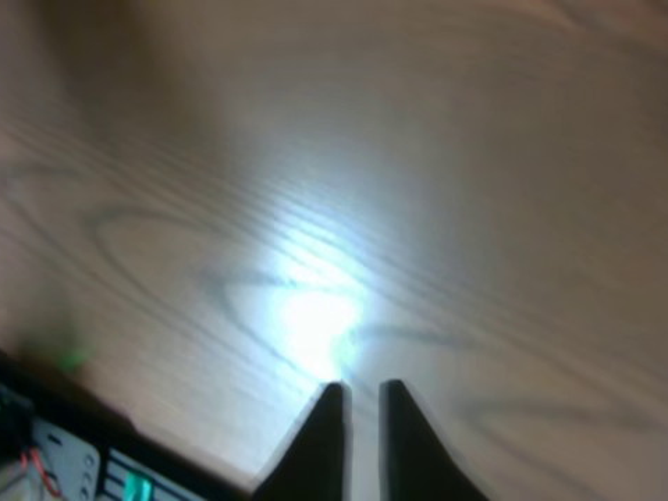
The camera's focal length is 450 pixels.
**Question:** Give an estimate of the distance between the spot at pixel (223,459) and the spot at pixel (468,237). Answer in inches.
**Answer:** 10.5 in

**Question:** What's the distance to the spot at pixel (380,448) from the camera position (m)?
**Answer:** 0.317 m

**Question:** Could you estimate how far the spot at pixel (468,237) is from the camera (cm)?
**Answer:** 25.9 cm

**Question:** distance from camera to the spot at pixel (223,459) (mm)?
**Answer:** 369 mm

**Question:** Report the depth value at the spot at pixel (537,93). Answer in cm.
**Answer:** 22.8 cm

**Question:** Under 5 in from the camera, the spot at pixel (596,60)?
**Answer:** No

